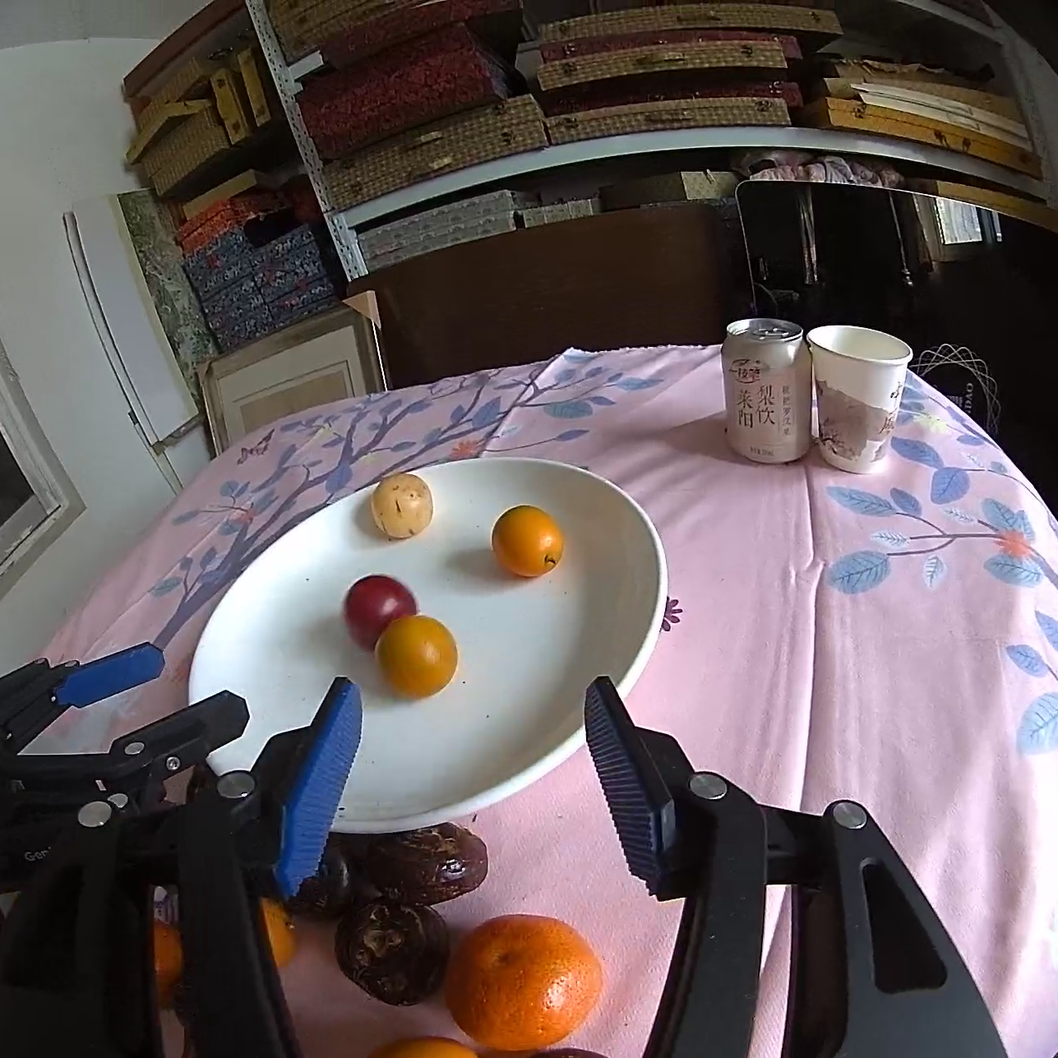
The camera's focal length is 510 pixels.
In the picture, is the drink can at (764, 389) further left or further right than the pale yellow fruit at (400, 506)? right
quick one: does the yellow-orange fruit at (417, 656) move right or left to get to the drink can at (764, 389)? right
At a 2 centimeters opening, is the pale yellow fruit at (400, 506) narrow enough for the gripper fingers? Reply YES or NO. NO
Does moving the yellow-orange fruit at (417, 656) to where the pale yellow fruit at (400, 506) is mean moving it farther from the camera or closer to the camera? farther
Getting the red plum at (376, 609) to the white plate at (579, 658) means moving it which way on screen, right or left? right
